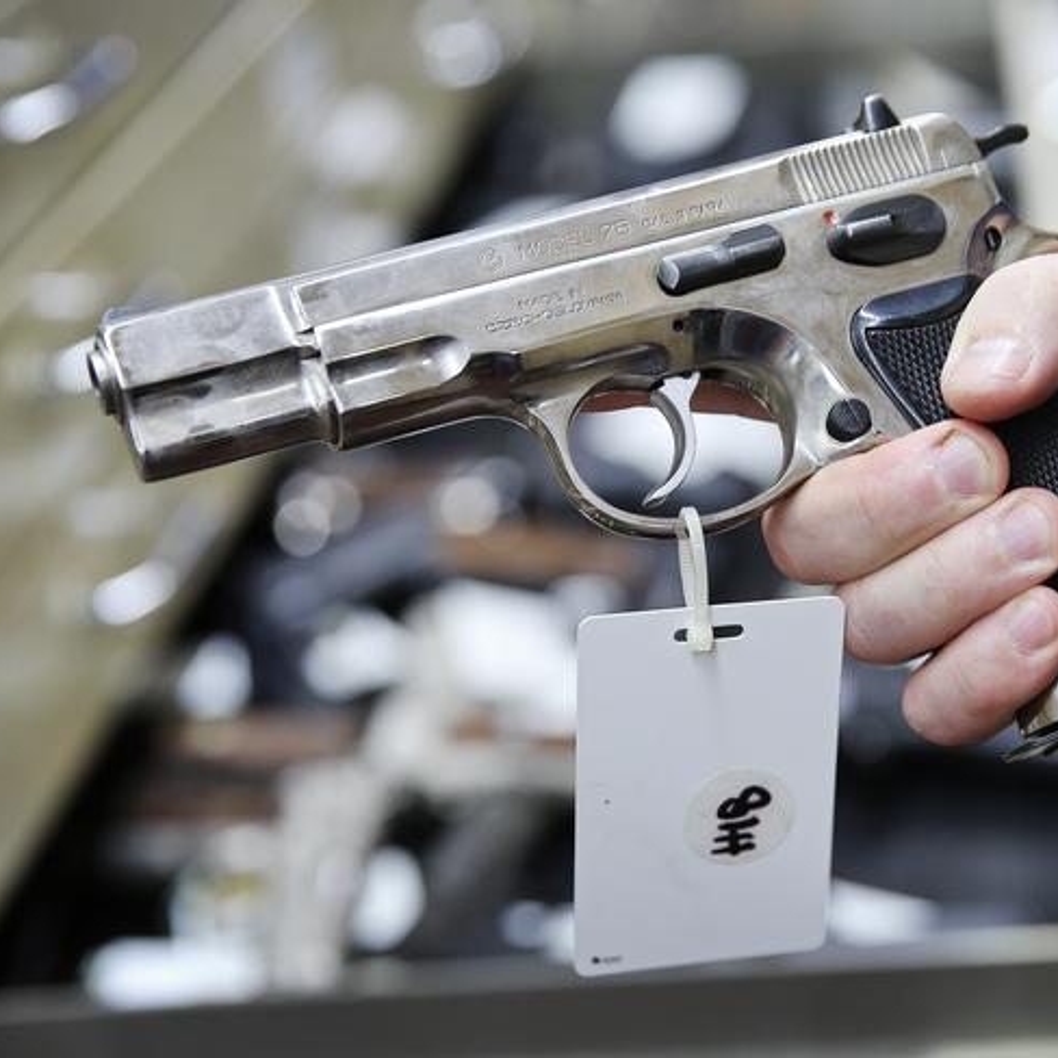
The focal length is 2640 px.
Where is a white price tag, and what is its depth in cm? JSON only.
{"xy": [705, 783], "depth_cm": 53.0}
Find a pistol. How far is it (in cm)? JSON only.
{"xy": [720, 313], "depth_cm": 53.9}
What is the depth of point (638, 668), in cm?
52.0
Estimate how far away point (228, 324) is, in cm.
51.6
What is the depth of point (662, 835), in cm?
53.1
